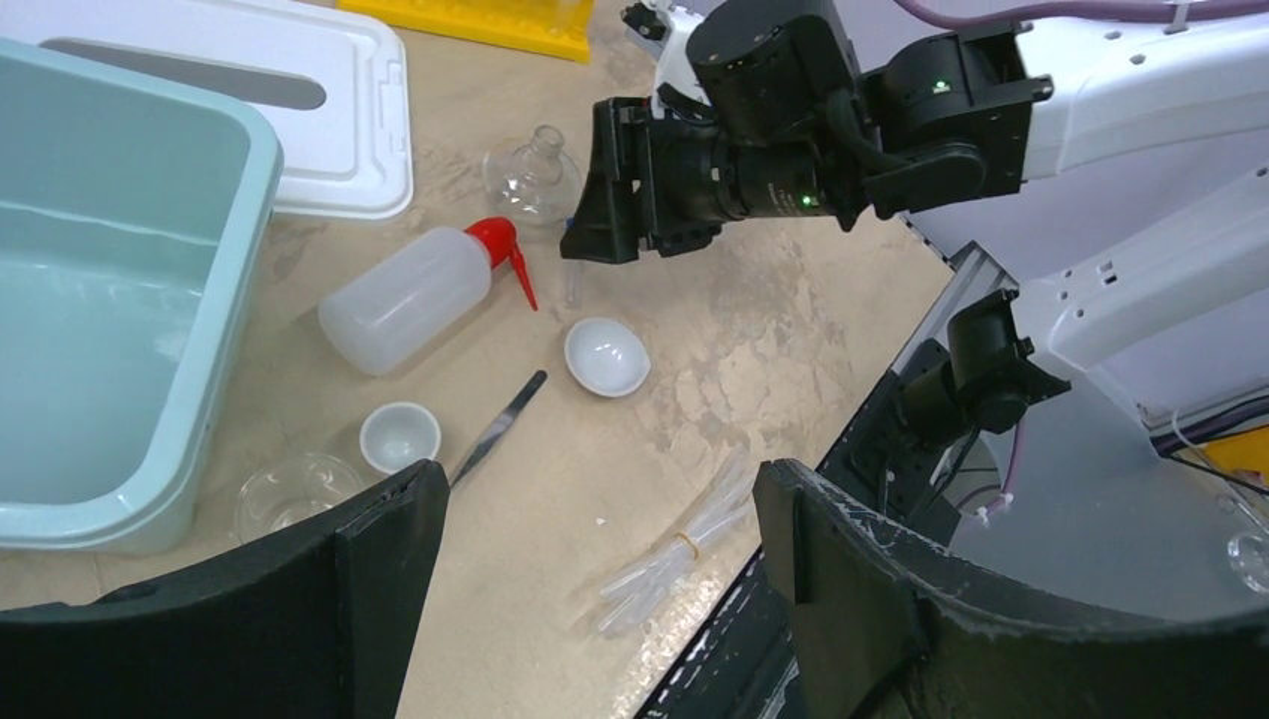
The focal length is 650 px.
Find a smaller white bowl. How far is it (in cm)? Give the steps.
Pixel: (400, 435)
Edges: (359, 449), (437, 422)
Apparent size = sqrt((437 - 359)^2 + (449 - 422)^2) = 83 px
True size ≈ 4.5 cm
Depth = focal length * true size / apparent size = 650 * 4.5 / 83 = 35.2 cm
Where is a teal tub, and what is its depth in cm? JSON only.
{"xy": [90, 300], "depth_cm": 37.2}
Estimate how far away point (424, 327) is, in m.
0.410
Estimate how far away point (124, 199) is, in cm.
34.3
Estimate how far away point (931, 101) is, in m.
0.299
